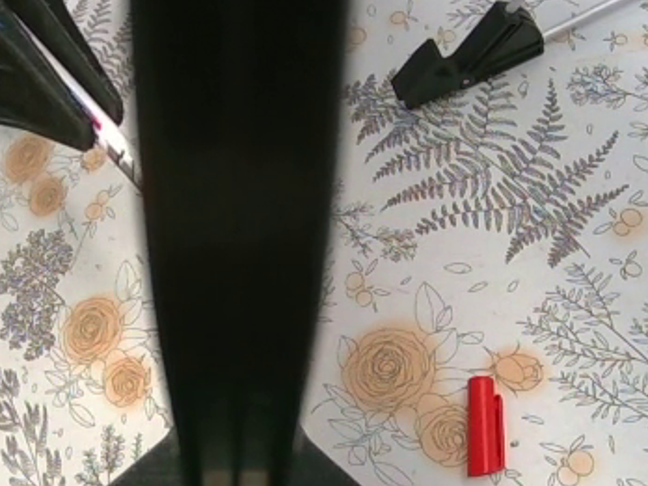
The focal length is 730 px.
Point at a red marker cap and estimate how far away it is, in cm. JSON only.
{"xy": [485, 406], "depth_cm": 30.4}
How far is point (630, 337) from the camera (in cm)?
29.9
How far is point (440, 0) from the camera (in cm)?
39.6
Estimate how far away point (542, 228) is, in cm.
33.0
